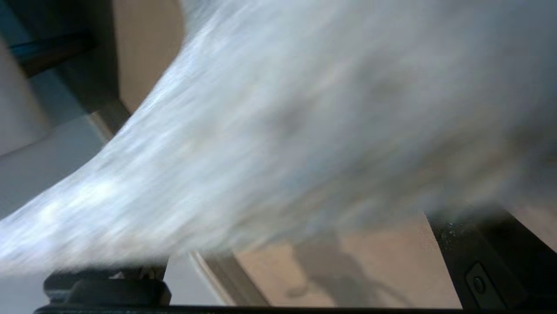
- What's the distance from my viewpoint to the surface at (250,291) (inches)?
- about 22.3 inches
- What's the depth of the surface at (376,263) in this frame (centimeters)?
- about 27.8 centimeters
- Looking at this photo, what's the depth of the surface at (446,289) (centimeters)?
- about 22.6 centimeters
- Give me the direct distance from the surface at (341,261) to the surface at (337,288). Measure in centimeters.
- about 7.0 centimeters
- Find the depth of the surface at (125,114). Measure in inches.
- about 20.8 inches
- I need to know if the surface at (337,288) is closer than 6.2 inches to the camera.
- no
